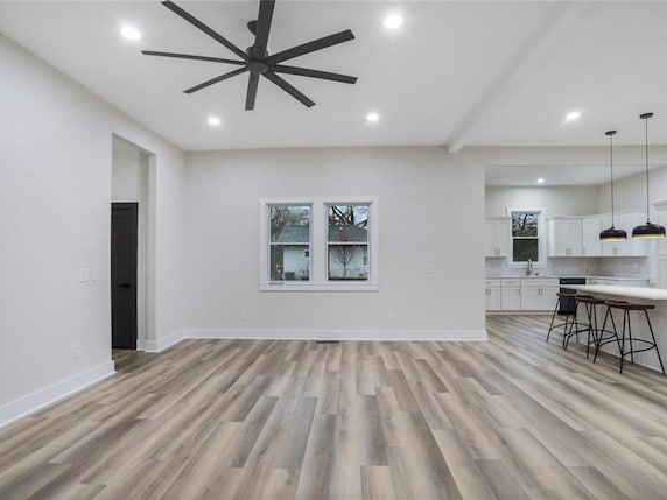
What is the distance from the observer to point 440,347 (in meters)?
4.91

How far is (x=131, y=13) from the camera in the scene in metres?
2.49

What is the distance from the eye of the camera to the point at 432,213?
5.44 meters

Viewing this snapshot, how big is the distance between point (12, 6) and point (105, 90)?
118 cm

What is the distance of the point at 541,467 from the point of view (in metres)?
2.07

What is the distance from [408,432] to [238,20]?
3.31 m

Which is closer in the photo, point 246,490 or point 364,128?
point 246,490

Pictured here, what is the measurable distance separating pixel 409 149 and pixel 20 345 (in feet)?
17.1

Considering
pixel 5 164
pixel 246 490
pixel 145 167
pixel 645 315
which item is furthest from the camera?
pixel 145 167

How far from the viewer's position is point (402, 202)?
5.47 m

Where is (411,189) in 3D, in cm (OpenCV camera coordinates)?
(124, -97, 547)

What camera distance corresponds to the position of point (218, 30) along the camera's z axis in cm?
270

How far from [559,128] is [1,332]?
252 inches

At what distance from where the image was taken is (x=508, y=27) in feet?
8.68

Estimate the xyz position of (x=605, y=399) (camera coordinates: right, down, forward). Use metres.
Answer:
(2.47, 1.36, 3.11)

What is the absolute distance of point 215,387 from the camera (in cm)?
338

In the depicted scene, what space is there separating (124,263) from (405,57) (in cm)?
460

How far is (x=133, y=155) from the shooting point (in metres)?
5.01

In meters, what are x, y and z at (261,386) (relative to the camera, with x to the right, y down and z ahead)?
(-0.71, 1.36, 3.40)

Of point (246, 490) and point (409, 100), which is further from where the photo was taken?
point (409, 100)

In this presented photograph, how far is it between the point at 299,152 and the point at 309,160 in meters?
0.22

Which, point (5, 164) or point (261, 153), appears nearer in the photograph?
point (5, 164)

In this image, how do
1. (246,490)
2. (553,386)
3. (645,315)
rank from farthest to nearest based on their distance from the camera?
(645,315)
(553,386)
(246,490)
